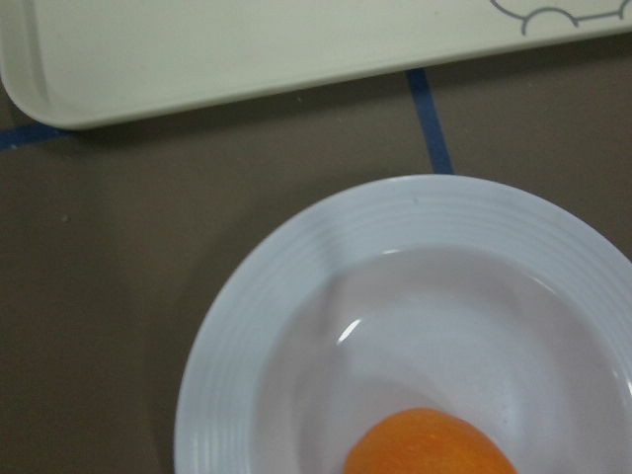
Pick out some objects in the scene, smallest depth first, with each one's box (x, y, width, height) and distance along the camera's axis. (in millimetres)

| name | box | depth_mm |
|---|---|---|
| white plate | [175, 176, 457, 298] | 201 |
| white tray | [0, 0, 632, 128] | 221 |

